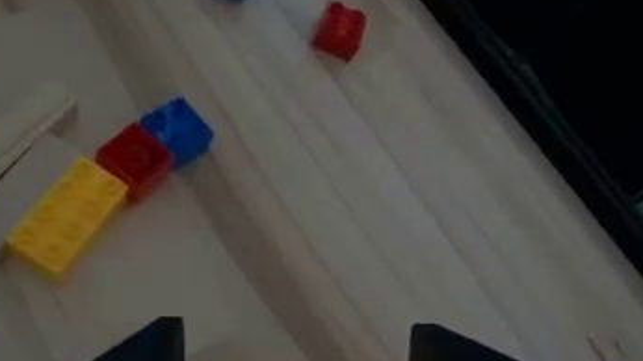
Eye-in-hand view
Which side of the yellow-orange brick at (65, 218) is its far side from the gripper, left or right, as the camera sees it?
left
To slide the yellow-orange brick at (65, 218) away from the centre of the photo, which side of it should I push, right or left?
right
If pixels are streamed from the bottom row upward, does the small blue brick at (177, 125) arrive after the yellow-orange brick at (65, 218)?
yes
